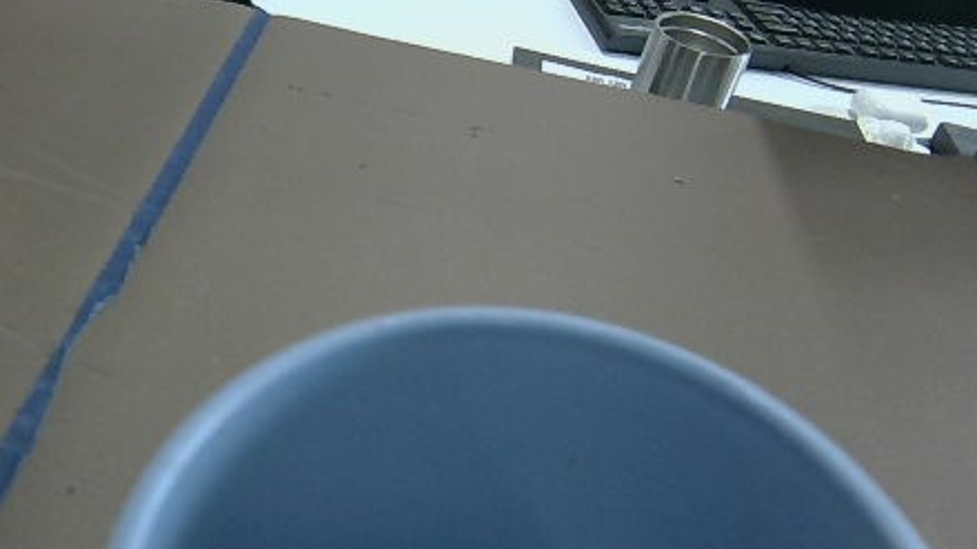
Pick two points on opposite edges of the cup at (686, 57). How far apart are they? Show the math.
Real size: about 5.5 cm
Edges: (645, 47), (742, 71)
Size in the image = sqrt((742 - 645)^2 + (71 - 47)^2) = 100 px
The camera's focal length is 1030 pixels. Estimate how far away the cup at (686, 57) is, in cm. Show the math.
Distance from the camera = focal length * real size / size in the image = 1030 * 5.5 / 100 = 56.6 cm
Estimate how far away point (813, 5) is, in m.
0.603
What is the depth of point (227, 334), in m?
0.357
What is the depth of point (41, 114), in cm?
44.5
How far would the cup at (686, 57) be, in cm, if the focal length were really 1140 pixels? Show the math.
Distance from the camera = focal length * real size / size in the image = 1140 * 5.5 / 100 = 62.7 cm
